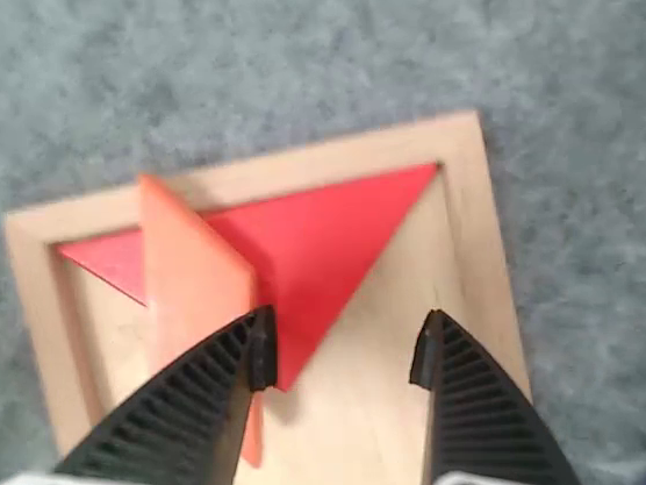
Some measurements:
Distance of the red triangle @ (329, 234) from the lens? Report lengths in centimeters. 13.5 centimeters
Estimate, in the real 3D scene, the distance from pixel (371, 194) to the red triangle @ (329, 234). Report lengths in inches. 0.6 inches
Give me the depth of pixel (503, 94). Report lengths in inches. 5.3 inches
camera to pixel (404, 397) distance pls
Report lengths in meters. 0.142 meters
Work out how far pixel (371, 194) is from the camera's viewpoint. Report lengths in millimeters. 134 millimeters
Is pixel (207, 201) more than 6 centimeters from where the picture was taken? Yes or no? yes
